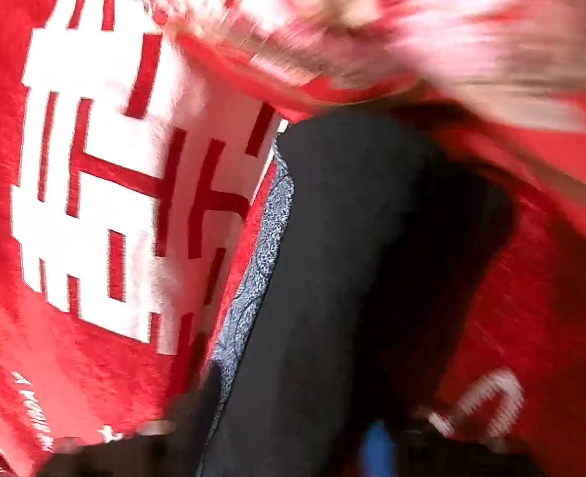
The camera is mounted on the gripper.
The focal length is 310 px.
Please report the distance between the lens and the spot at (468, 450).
Approx. 5.4 cm.
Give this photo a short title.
Black item on red printed cloth
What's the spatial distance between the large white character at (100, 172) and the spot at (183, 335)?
Approx. 19.2 cm.
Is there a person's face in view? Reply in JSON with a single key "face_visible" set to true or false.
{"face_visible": false}
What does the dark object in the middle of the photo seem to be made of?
Fabric
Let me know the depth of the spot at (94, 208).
Approx. 24.2 cm.
